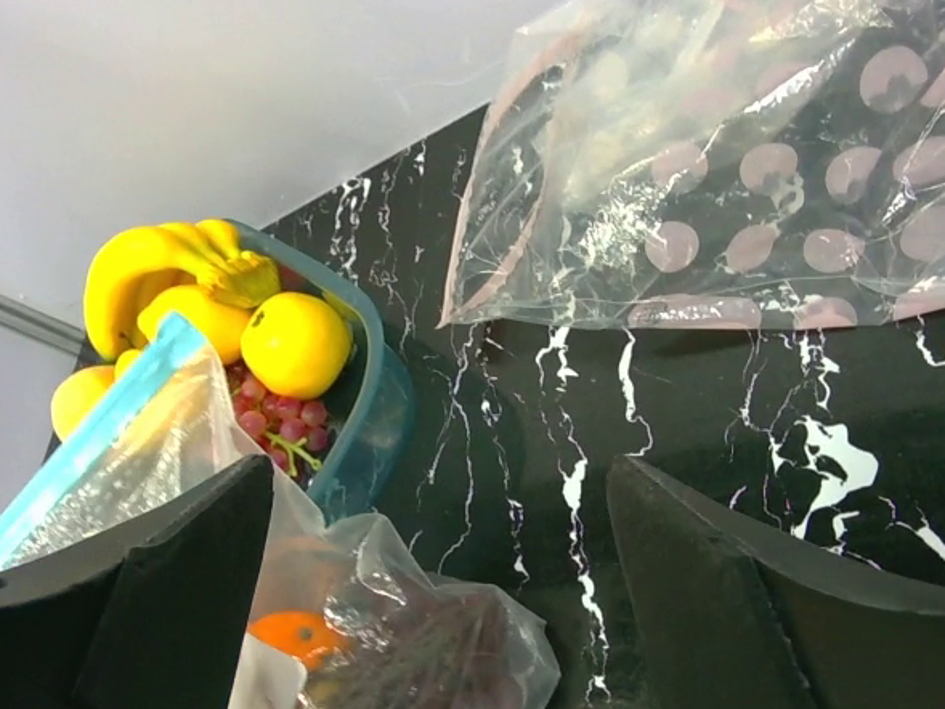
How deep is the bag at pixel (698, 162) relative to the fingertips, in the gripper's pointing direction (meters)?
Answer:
about 0.198m
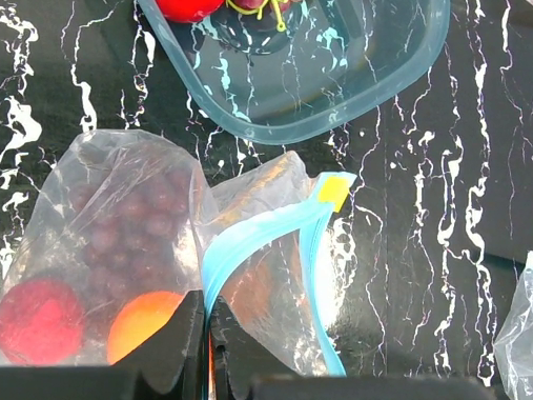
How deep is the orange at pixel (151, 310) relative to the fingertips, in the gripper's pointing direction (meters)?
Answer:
about 0.071m
